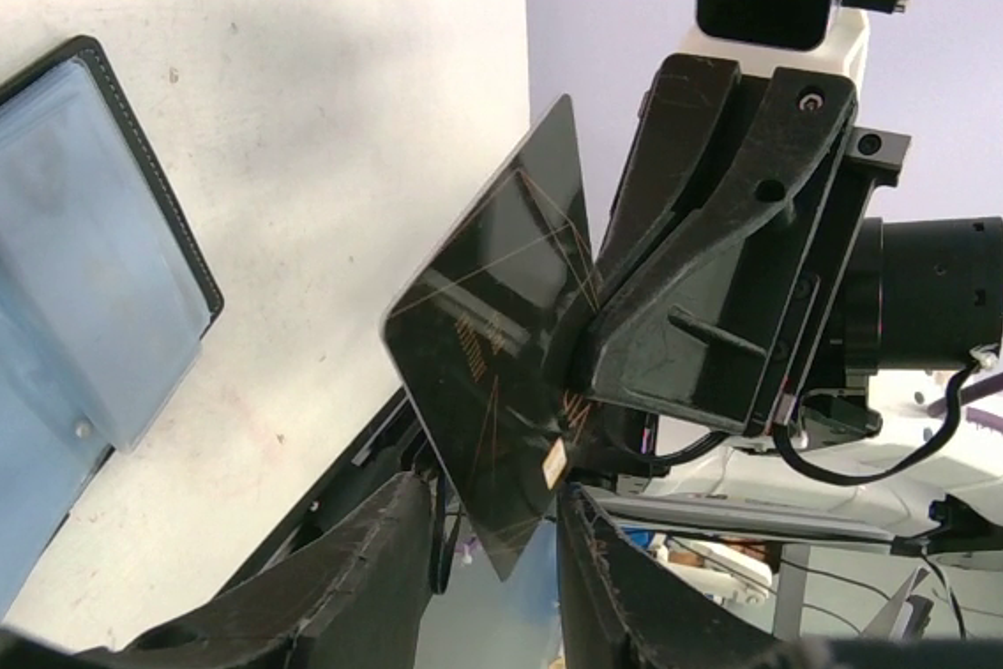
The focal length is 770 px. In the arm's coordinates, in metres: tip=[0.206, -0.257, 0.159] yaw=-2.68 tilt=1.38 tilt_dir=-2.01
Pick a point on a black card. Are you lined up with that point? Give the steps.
Black card: pixel (495, 308)
Spot straight below the gripper: (488, 493)
Gap right in the picture ≈ -0.003 m
Gap up in the picture ≈ 0.036 m
Picture right, in the arm's axes = (cos(yaw), sin(yaw)) = (cos(-2.68), sin(-2.68)) = (-0.895, -0.445)
Picture up, in the arm's axes = (-sin(yaw), cos(yaw)) = (0.445, -0.895)
Move = gap right × picture right + gap up × picture up = -0.003 × (-0.895, -0.445) + 0.036 × (0.445, -0.895) = (0.019, -0.031) m
Goal = tip + move = (0.206, -0.257) + (0.019, -0.031) = (0.225, -0.288) m
Distance to move = √(0.019² + (-0.031)²) = 0.036 m
Lined up (within 0.02 m)? 0.036 ≥ 0.02, so no
